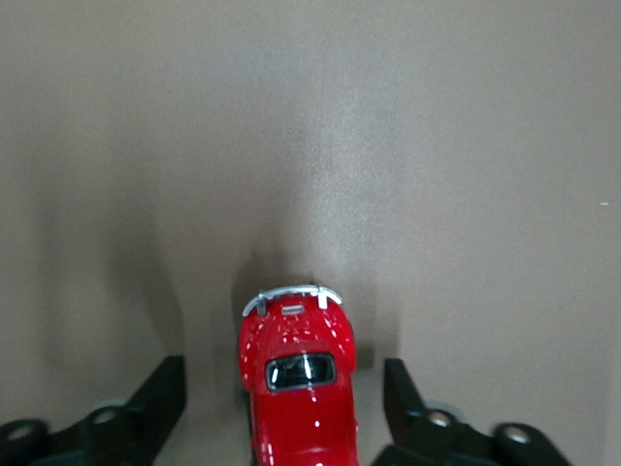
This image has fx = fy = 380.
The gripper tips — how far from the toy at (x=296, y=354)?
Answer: 4.0 cm.
